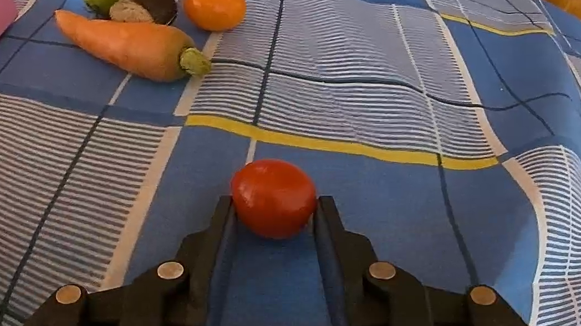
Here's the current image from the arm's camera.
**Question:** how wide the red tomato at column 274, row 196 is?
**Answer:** approximately 30 millimeters

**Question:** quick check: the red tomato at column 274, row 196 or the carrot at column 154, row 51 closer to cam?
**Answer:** the red tomato

